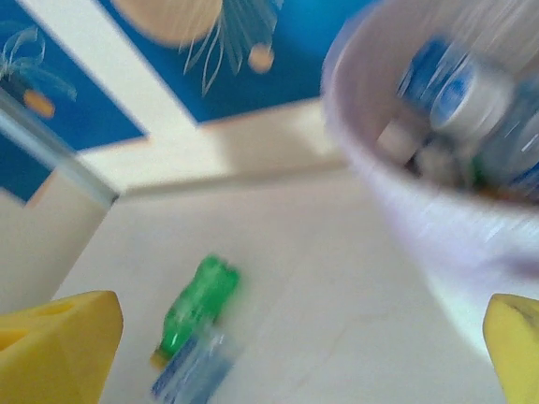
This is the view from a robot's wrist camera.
Prompt: To get my fingers lined up with the green bottle at (198, 306), which way and how far do I move sideways?
Response: Roughly 0.137 metres to the left for the green bottle at (198, 306).

Prompt: How far would my fingertips travel in a straight line to get to the bin at (477, 247)?
Response: My estimate: 0.094 metres.

Prompt: How much more must the gripper move forward for its fingers to be level with the green bottle at (198, 306)?
Response: About 0.292 metres, forward only.

